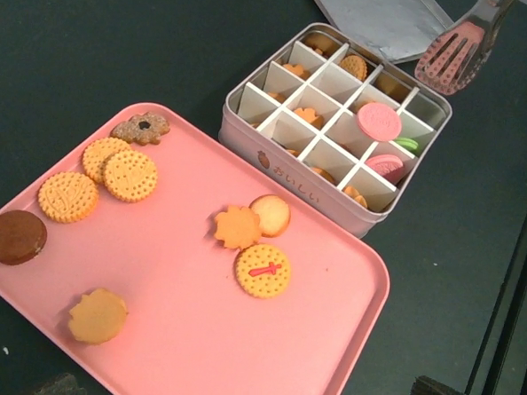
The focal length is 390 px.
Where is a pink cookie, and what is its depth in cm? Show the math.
Pixel: (378, 120)
Opposite edges: (362, 107), (398, 136)
Size in pixels = √((398 − 362)² + (136 − 107)²) = 46 px
True size ≈ 4.5 cm
Distance = focal length × true size ÷ size in pixels = 390 × 4.5 ÷ 46 = 38.2 cm
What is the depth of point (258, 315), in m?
0.319
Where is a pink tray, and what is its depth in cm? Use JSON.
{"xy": [208, 341], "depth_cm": 30.3}
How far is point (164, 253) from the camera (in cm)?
33.2
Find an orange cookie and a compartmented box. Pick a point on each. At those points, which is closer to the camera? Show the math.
Orange cookie: pixel (67, 194), depth ≈ 33.1 cm
Compartmented box: pixel (265, 133), depth ≈ 37.2 cm
Compare the depths: 33.1 < 37.2
Closer to the camera: orange cookie
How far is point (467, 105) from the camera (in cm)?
48.9
